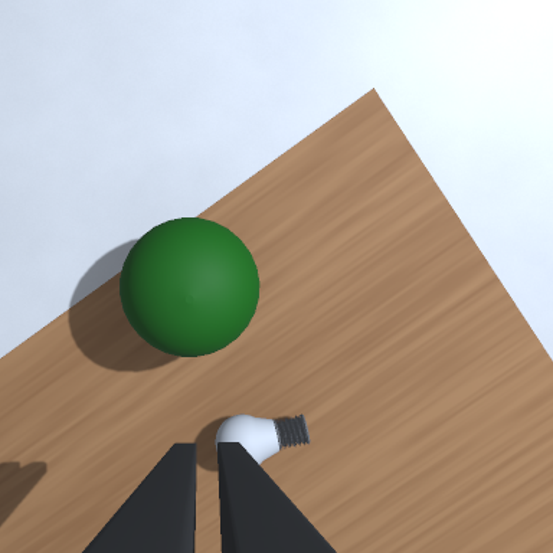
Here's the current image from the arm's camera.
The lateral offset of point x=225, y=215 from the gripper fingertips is 0.9 cm right.
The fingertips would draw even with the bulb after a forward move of 9.1 cm.
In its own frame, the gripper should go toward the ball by 0.6 cm left and 3.7 cm up.
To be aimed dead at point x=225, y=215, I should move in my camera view up.
